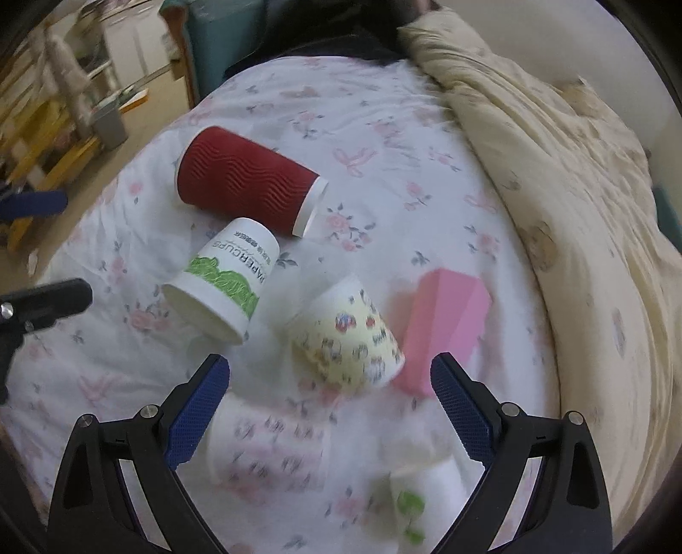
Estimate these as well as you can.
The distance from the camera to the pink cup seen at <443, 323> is 0.177 metres.
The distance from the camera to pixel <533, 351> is 0.208 metres.
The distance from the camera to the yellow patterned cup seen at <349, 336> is 0.157 metres.
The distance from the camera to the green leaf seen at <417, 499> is 0.127 metres.
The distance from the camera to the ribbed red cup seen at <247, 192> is 0.197 metres.
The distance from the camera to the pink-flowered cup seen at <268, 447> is 0.125 metres.
